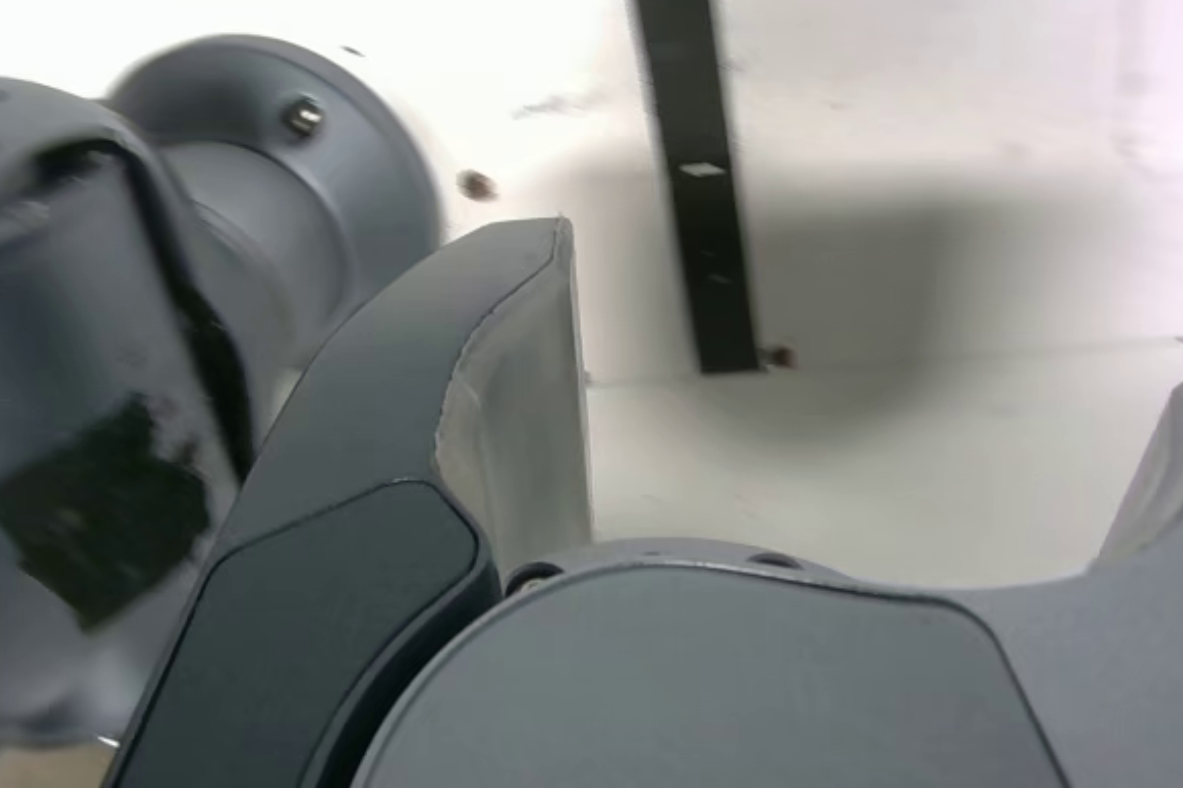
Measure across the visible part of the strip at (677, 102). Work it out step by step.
True size: about 1.8 cm
Edge pixels: (652, 106), (723, 96)
Apparent size = sqrt((723 - 652)^2 + (106 - 96)^2) = 72 px
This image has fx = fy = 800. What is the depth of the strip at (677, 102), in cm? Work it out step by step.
Depth = focal length * true size / apparent size = 800 * 1.8 / 72 = 20.0 cm
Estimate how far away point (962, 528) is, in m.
0.264
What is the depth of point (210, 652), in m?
0.063
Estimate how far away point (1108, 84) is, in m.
0.186
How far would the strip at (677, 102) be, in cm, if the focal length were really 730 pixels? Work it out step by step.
Depth = focal length * true size / apparent size = 730 * 1.8 / 72 = 18.2 cm
